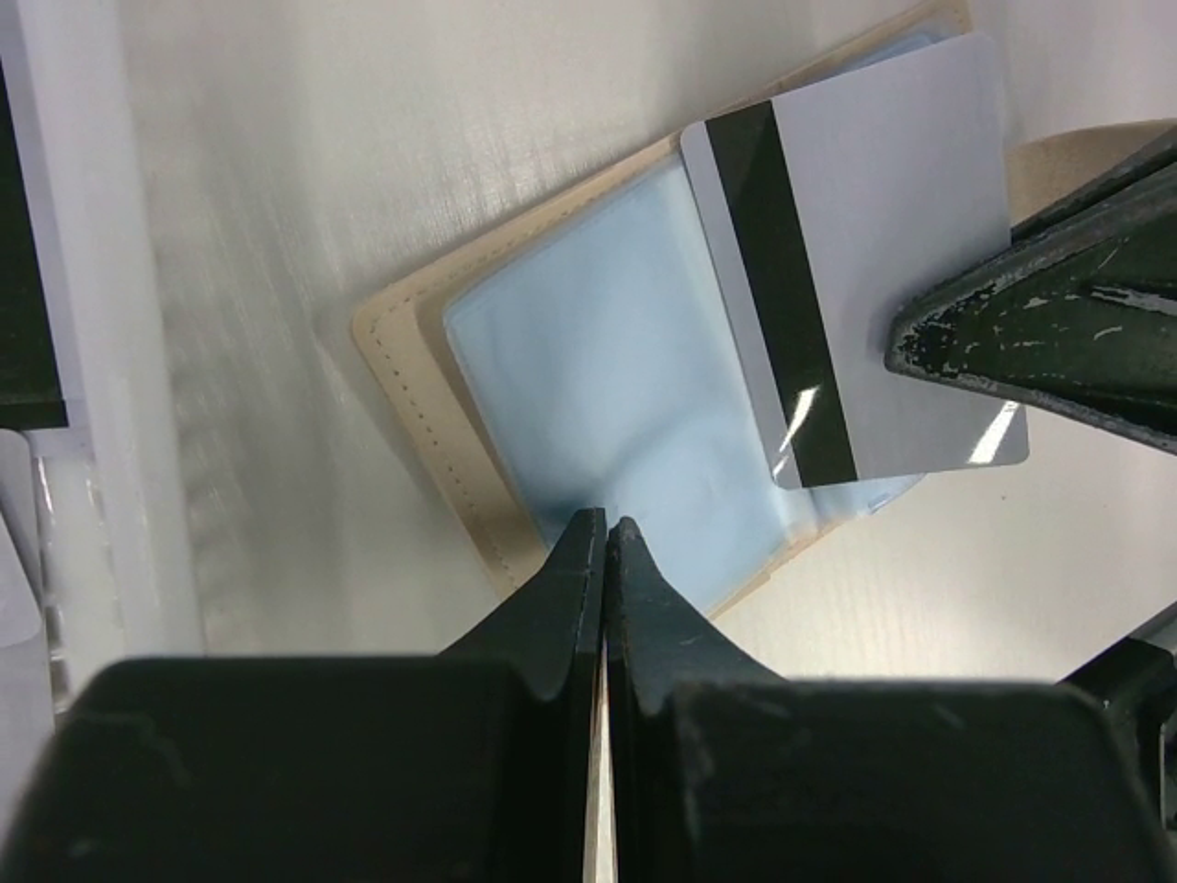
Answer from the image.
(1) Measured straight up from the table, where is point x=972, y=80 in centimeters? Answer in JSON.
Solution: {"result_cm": 3.2}
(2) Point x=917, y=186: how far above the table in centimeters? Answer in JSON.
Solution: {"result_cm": 2.8}
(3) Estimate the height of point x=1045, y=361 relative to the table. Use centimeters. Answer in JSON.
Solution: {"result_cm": 4.9}
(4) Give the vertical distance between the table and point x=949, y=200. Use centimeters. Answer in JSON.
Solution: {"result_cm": 3.1}
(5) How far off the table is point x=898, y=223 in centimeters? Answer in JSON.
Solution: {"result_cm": 2.6}
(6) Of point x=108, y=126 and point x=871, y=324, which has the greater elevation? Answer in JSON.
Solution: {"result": "point x=871, y=324"}
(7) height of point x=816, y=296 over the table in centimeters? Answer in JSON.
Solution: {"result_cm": 1.6}
